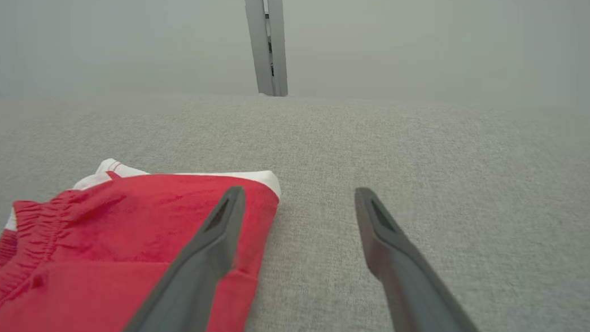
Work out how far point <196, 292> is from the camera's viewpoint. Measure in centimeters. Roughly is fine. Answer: 7 centimeters
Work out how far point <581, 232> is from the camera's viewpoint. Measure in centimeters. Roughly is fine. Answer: 18 centimeters
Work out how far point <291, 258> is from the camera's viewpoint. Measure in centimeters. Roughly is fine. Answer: 17 centimeters
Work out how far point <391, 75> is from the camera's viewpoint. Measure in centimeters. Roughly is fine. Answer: 61 centimeters
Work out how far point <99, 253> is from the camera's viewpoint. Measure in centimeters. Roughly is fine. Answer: 14 centimeters
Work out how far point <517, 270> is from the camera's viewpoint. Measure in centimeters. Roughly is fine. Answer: 16 centimeters
